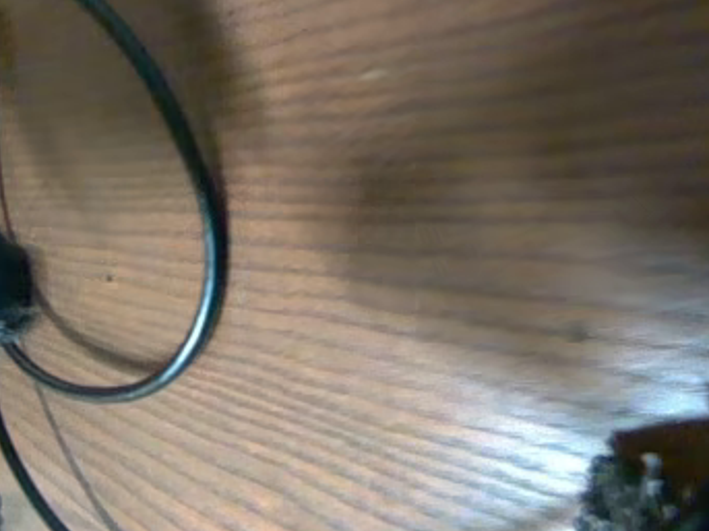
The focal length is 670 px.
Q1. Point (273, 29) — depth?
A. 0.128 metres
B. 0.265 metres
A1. A

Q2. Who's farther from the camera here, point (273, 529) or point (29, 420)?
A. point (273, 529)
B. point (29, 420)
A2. B

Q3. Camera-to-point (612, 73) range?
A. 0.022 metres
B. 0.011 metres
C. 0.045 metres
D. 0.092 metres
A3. D

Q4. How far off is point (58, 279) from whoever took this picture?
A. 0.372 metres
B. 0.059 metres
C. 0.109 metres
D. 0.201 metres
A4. D

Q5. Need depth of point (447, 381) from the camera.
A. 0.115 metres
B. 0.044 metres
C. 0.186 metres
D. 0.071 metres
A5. A

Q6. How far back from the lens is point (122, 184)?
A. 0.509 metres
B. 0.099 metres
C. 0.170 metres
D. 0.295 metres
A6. C

